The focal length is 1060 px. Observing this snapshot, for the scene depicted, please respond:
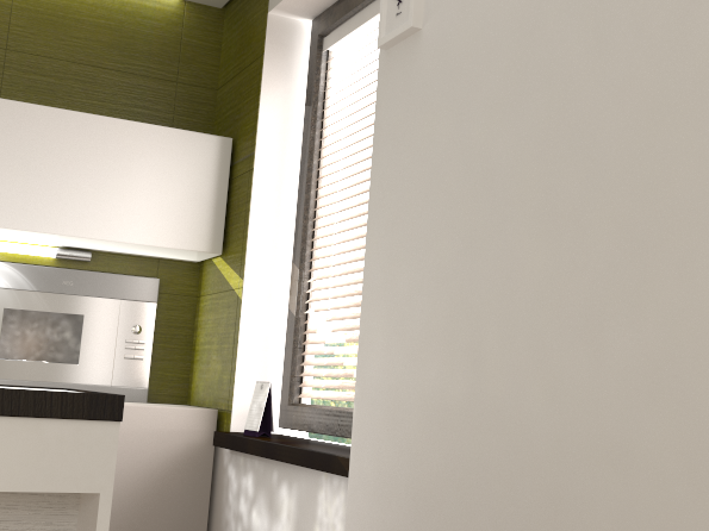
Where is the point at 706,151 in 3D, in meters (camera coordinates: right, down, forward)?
(0.48, -0.16, 1.42)

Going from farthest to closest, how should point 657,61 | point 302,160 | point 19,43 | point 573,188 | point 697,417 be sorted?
point 19,43
point 302,160
point 573,188
point 657,61
point 697,417

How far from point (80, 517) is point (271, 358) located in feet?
4.55

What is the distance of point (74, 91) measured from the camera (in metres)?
4.01

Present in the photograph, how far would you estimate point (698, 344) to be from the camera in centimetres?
139

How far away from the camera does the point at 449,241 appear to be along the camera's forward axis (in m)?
2.07

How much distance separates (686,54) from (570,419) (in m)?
0.58

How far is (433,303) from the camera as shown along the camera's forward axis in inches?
82.9

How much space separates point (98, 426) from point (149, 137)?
70.6 inches

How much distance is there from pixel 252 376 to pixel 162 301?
648 millimetres

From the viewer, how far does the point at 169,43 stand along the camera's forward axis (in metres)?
4.17

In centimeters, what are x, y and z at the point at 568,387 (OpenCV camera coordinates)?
(34, 19, 165)

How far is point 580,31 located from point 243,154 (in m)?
2.21

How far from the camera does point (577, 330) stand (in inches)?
64.9

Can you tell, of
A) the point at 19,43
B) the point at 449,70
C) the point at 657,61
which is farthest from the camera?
the point at 19,43

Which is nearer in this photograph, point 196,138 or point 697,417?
point 697,417

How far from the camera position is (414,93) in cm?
230

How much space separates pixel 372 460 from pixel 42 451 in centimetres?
67

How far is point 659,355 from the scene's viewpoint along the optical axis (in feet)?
4.80

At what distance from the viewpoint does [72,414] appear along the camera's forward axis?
7.03 feet

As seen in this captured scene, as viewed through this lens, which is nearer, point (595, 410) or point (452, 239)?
point (595, 410)

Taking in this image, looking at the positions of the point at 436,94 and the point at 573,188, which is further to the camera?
the point at 436,94

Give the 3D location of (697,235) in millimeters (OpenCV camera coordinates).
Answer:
(469, -41, 1417)
